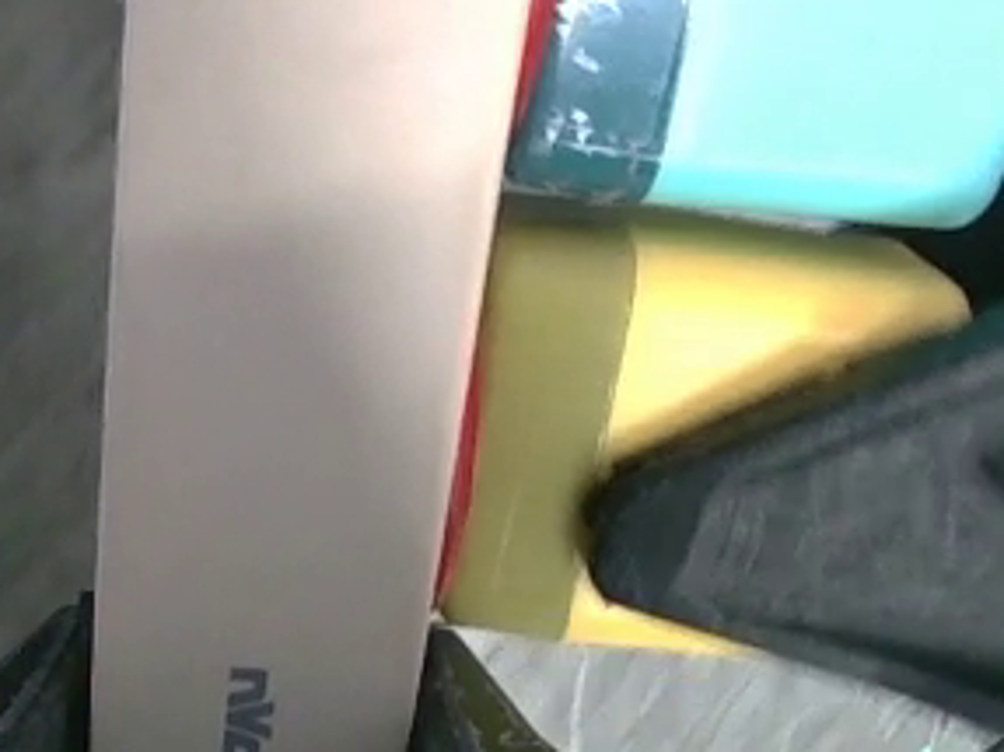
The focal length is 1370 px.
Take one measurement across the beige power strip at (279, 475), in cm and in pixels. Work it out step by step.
Real size ≈ 2.8 cm
Edges: (101, 465), (447, 486)
Size in the image = √((447 − 101)² + (486 − 465)²) = 347 px
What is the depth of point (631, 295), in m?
0.12
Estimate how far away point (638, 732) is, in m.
0.26
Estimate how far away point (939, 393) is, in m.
0.11
